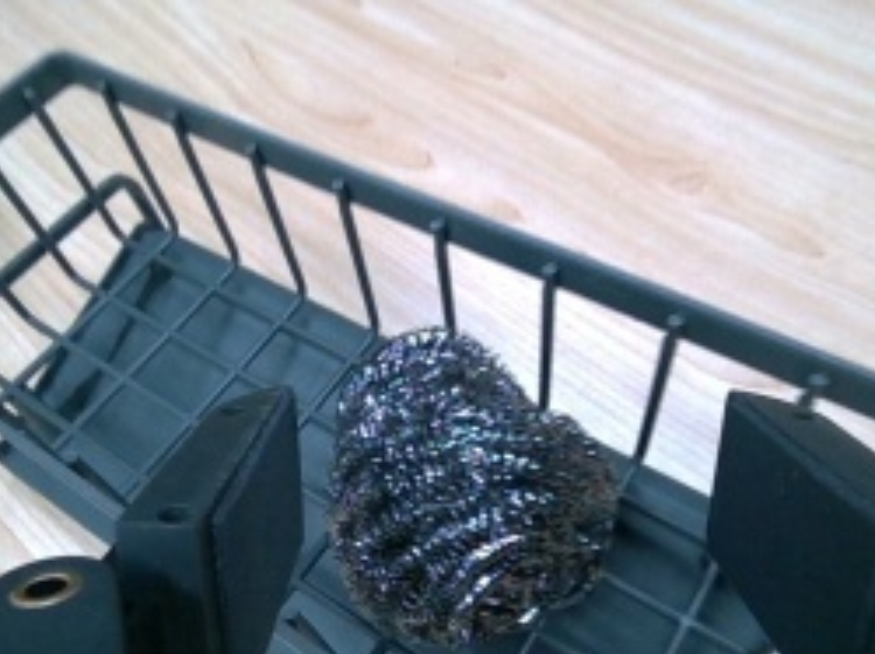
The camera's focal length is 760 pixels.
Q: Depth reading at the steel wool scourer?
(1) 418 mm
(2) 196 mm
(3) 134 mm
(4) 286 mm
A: (3)
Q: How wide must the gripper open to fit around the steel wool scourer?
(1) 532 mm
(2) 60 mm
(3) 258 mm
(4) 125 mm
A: (2)
